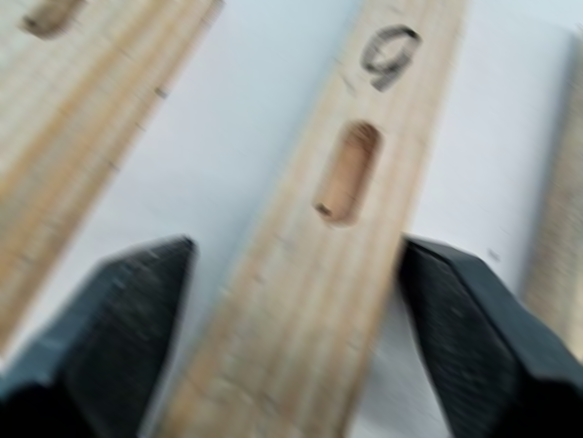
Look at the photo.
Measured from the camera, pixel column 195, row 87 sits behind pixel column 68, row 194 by 30 millimeters.
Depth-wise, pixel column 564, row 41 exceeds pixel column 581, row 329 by 69 millimeters.
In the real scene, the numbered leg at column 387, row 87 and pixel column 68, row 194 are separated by 112 millimeters, point to point.
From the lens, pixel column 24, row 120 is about 93 millimeters away.
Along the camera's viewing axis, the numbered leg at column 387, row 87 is 106 millimeters out.
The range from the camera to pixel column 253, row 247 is 83 millimeters.
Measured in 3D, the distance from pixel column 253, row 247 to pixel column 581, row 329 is 86 millimeters.
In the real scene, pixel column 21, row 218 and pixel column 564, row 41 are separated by 231 millimeters, point to point.
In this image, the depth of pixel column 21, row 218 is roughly 89 millimeters.
